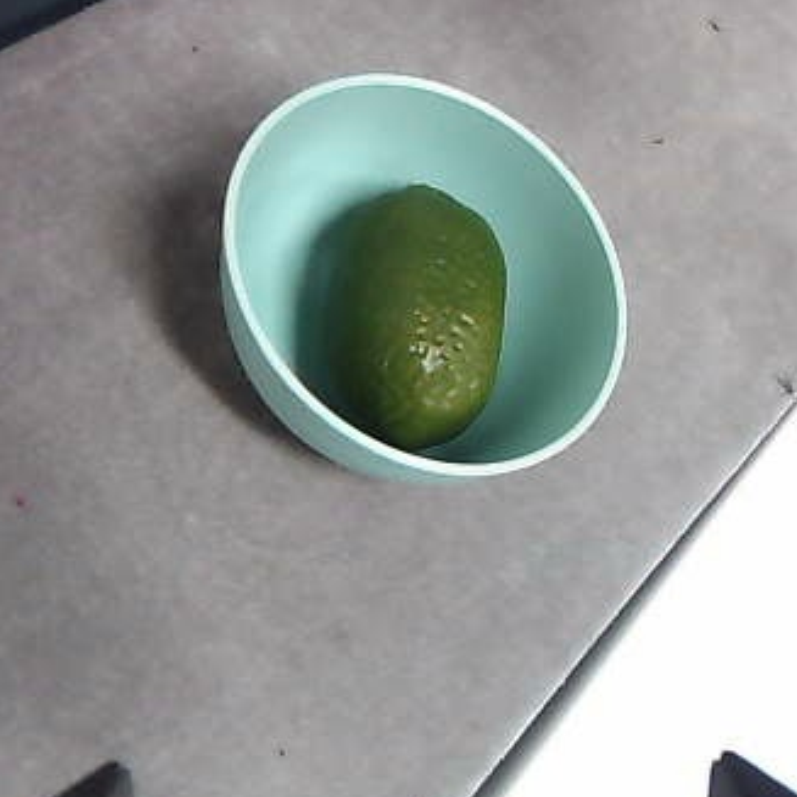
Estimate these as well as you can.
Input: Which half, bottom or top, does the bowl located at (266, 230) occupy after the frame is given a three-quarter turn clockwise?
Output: bottom
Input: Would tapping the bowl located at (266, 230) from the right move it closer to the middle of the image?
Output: no
